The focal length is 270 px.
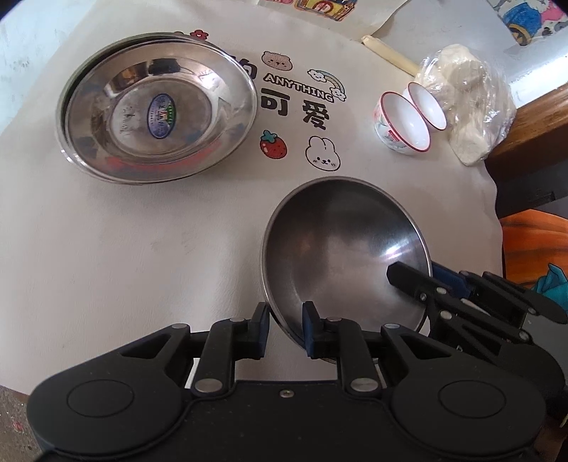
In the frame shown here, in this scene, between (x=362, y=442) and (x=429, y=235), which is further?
(x=429, y=235)

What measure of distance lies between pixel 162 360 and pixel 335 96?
0.316 metres

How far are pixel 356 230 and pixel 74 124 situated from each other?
0.735 ft

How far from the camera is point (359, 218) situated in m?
0.177

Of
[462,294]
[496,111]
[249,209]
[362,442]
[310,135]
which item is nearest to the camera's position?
[362,442]

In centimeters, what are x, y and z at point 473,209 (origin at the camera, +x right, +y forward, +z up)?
(32.1, 37.1, 6.2)

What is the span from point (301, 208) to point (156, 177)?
3.79 inches

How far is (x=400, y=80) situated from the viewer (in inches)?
14.08

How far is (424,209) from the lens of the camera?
1.005 ft

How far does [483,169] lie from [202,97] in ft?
1.740

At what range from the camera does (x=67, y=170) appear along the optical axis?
0.151 metres

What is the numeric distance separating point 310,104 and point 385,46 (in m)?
0.233

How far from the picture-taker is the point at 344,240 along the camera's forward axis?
0.175 metres

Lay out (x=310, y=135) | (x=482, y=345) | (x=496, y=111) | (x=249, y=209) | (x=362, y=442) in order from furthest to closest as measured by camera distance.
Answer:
1. (x=496, y=111)
2. (x=310, y=135)
3. (x=249, y=209)
4. (x=482, y=345)
5. (x=362, y=442)

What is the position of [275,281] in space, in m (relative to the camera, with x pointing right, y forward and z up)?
(-0.006, 0.148, -0.020)

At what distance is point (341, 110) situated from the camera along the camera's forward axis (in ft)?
0.916

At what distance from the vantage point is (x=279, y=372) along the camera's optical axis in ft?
0.639

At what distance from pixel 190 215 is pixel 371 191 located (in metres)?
0.132

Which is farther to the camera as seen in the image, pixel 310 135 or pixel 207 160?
pixel 310 135

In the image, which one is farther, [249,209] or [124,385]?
[249,209]

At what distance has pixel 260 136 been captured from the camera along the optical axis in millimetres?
227

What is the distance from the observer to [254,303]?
0.198m

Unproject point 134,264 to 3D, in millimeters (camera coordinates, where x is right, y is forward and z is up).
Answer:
(-108, 166, -13)
